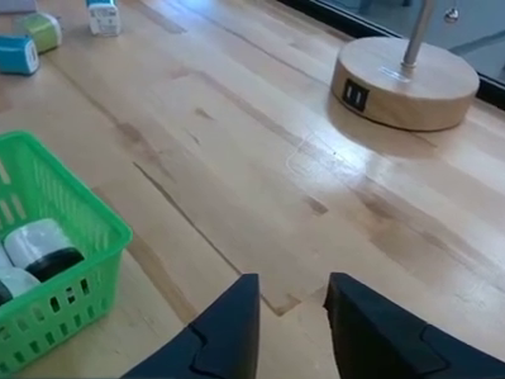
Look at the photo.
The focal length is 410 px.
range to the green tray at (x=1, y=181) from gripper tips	20.6 cm
